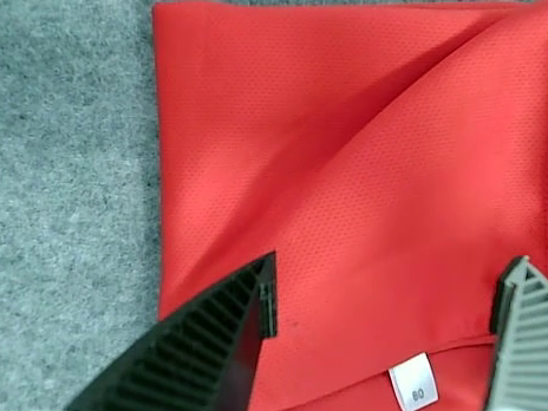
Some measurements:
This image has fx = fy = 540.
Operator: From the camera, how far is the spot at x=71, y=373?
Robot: Estimated at 19.1 cm.
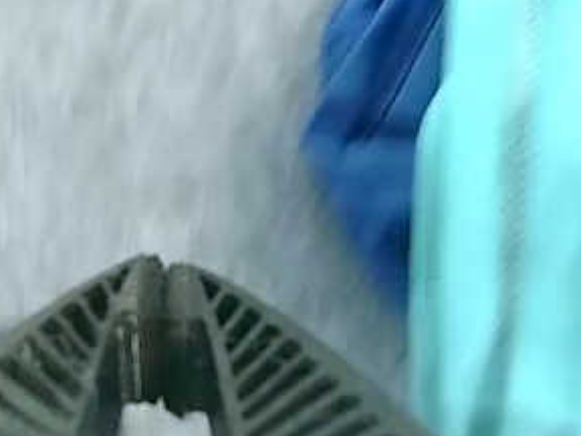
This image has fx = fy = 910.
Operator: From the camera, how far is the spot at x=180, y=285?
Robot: Estimated at 12.5 cm.
